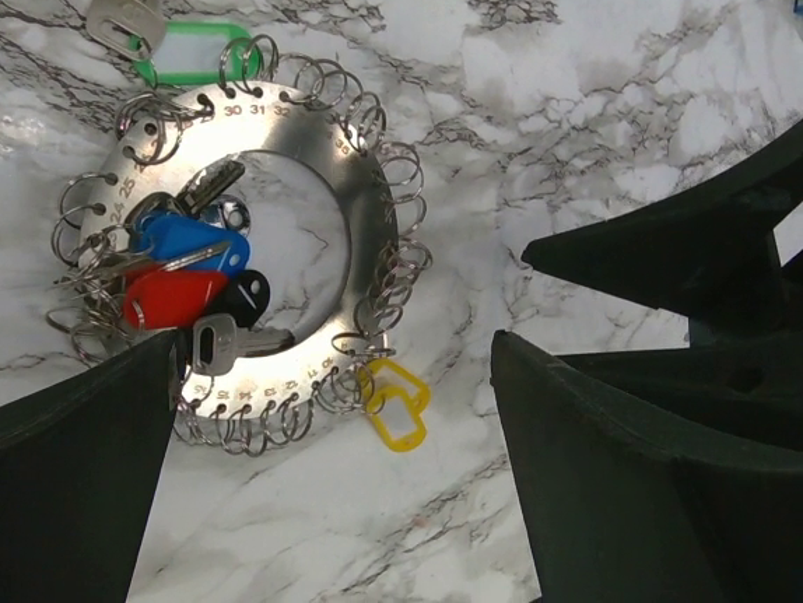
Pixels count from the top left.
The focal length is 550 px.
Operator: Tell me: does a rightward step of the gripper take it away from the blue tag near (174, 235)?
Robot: yep
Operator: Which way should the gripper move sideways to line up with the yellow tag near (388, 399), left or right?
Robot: right
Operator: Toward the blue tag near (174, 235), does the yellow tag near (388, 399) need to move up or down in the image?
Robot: up
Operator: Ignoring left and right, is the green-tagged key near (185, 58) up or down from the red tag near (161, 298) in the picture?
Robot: up
